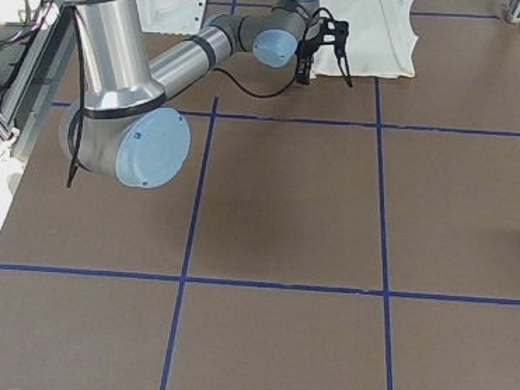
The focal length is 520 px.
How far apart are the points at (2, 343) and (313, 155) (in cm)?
71.4
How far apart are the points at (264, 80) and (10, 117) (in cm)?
136.3
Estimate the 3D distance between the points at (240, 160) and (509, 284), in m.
0.611
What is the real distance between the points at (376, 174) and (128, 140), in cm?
63.5
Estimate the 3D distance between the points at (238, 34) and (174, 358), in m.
0.620
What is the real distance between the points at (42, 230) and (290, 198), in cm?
52.1
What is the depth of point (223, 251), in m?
1.054
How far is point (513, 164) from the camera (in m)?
1.170
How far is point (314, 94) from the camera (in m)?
1.289
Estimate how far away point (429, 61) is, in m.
1.357
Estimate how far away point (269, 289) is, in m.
1.005
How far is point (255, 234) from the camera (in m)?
1.071
